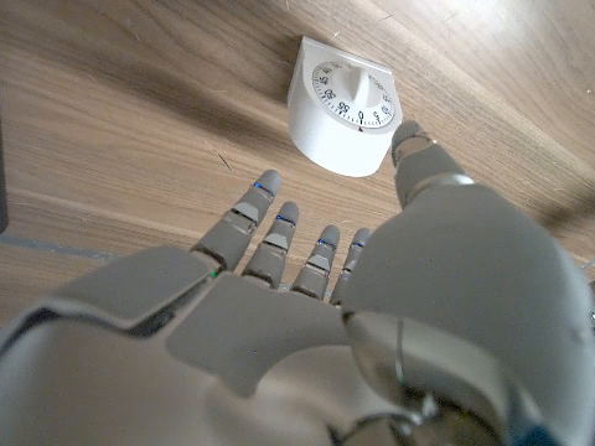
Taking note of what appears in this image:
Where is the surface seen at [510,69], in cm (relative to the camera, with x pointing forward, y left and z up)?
(23.4, -18.8, 12.5)

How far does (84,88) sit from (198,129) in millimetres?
85

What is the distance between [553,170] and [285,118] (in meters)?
0.324

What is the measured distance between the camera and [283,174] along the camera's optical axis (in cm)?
30.3

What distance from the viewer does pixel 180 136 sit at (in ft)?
0.887

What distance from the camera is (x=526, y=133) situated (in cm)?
27.6

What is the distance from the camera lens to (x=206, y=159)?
0.946 ft

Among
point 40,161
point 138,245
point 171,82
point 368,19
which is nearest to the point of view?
point 368,19

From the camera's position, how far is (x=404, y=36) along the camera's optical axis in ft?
0.710

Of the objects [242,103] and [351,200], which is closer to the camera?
[242,103]

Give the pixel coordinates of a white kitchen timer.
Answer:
(342, 105)

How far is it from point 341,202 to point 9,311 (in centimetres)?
53.4

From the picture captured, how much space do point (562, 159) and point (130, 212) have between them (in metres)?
0.501

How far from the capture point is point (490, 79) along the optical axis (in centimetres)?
23.9

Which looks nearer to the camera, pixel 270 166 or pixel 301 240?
pixel 270 166

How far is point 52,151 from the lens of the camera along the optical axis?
0.277 meters

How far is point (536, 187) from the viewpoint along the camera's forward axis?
329 millimetres

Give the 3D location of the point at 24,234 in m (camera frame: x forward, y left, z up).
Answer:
(0.350, 0.314, -0.013)
